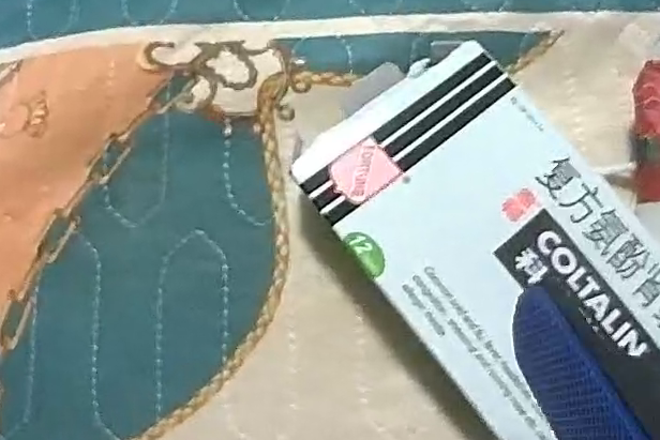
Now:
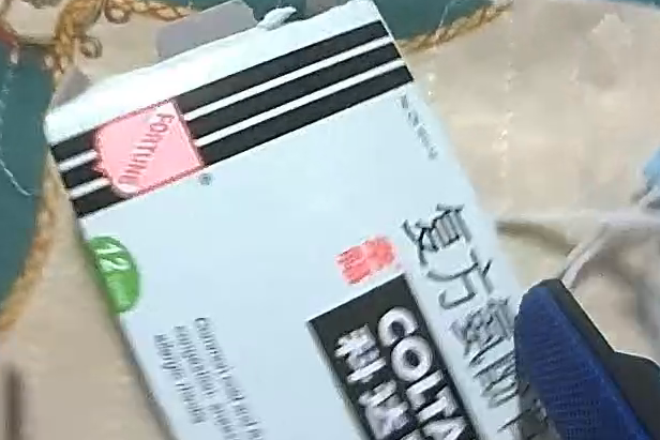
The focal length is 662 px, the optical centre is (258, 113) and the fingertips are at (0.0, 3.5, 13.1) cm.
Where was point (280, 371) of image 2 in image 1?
[484, 289]
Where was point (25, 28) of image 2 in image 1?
[232, 107]
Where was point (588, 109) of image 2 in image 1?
[630, 94]
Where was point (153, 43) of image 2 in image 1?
[335, 102]
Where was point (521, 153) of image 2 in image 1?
[591, 131]
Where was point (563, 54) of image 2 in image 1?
[604, 59]
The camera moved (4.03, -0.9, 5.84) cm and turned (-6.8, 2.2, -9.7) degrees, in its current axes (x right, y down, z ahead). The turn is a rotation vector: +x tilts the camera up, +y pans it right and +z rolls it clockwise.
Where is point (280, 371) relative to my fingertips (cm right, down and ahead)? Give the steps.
Match in image 1: (484, 289)
Lens distortion: too large to triangulate
Depth by eye ~ 10.8 cm
Right of the camera ~ 0.4 cm
Down from the camera ~ 4.5 cm
From the fingertips = (right, down, depth) - fingertips = (0.4, 4.5, 10.8) - (0.0, 3.5, 13.1) = (0.4, 1.0, -2.3) cm
Between the fingers? yes
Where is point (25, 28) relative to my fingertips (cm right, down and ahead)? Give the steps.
Match in image 1: (232, 107)
Lens distortion: small
With the camera's turn undone = (232, 107) rotated by (6.8, -2.2, 9.7) degrees = (214, 22)
Disparity in x = 214 - 25 = 189 px
Pixels from centre = 214 - 258 = -44 px
Depth = (focal length * move right - pixels from centre * move ahead) / disparity = (662 * 4.03 - (-44) * 5.84) / 189 = (2667.86 - (-256.96)) / 189 = 2924.82 / 189 = 15.5 cm
Right of the camera ~ -5.8 cm
Down from the camera ~ -2.1 cm
From the fingertips = (right, down, depth) - fingertips = (-5.8, -2.1, 15.5) - (0.0, 3.5, 13.1) = (-5.8, -5.6, 2.4) cm
Between the fingers? no
